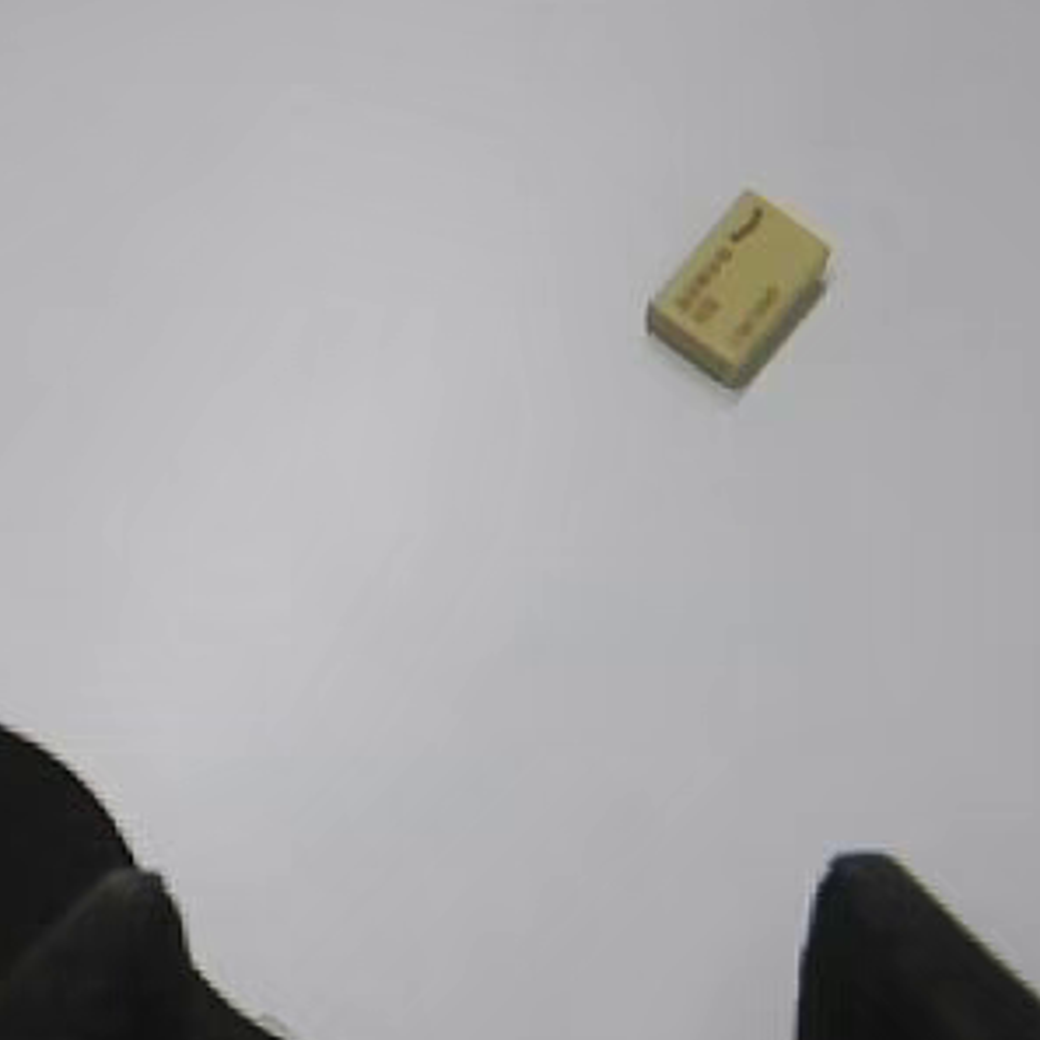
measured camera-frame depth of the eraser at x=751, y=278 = 33.0 cm.
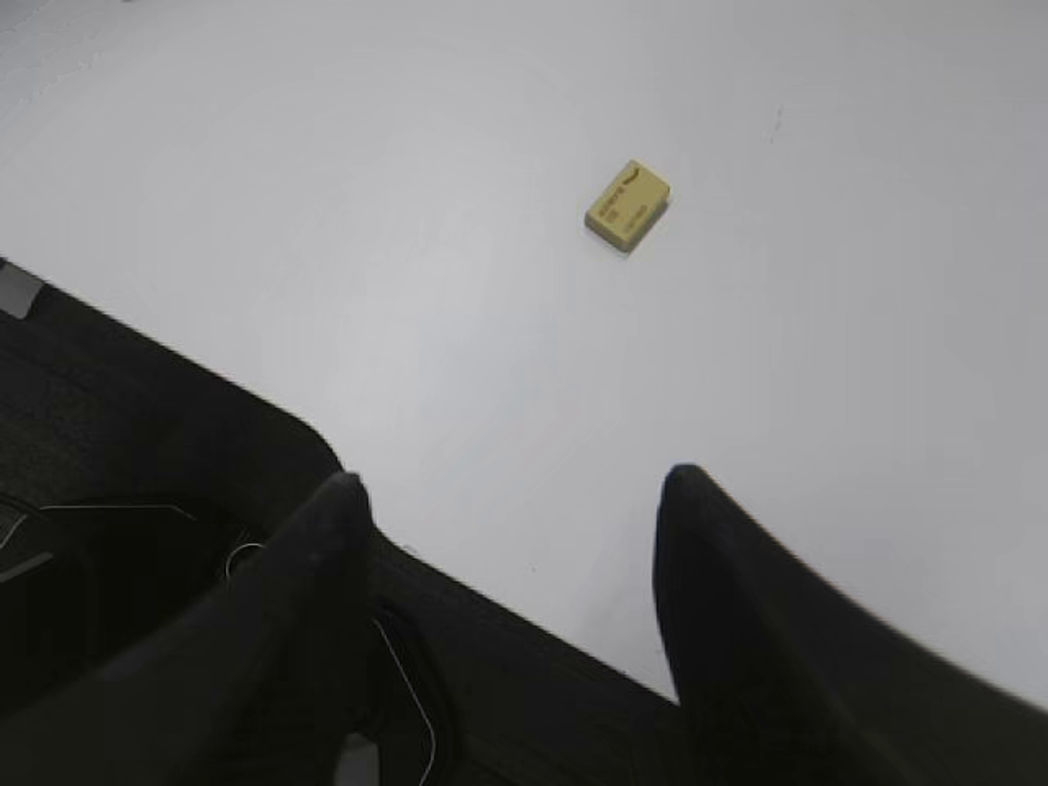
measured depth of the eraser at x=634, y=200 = 33.1 cm.
